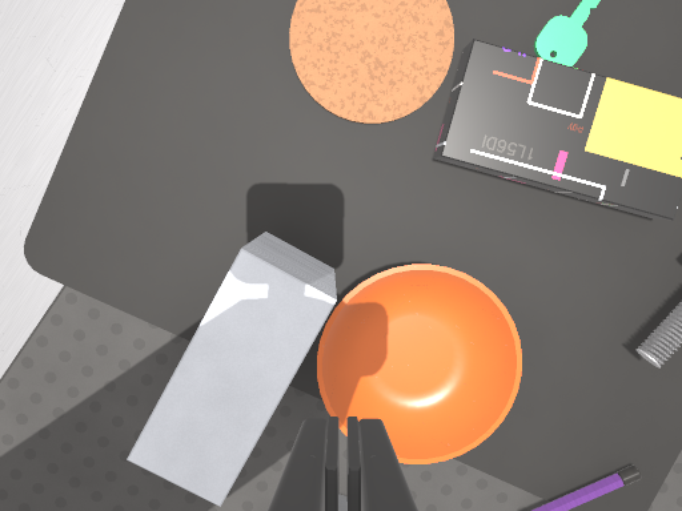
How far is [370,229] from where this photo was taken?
33.3 centimetres

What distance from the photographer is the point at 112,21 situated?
1013 mm

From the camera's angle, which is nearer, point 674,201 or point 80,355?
point 674,201

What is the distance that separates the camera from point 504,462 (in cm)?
35.1

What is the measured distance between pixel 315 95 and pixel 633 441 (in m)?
0.282

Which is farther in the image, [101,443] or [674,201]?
[101,443]

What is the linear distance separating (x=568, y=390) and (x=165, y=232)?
0.840ft

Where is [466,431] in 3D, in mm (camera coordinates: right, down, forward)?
(71, 100, 327)

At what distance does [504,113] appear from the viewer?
0.305m

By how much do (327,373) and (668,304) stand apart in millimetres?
207

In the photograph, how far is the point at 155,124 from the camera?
1.061 ft

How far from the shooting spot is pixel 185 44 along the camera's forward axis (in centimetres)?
31.9

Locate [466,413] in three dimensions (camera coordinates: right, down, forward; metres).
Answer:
(0.073, 0.091, 0.333)

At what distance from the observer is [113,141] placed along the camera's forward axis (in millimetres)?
324

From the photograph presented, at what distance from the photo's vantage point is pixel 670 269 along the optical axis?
340mm

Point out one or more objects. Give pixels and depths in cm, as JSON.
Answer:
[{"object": "box", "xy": [237, 367], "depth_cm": 24.1}, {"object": "coaster", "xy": [372, 55], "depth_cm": 31.8}, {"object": "key", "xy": [565, 36], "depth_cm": 32.0}, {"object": "bowl", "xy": [421, 361], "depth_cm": 33.9}]

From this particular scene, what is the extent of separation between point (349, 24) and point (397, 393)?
212mm
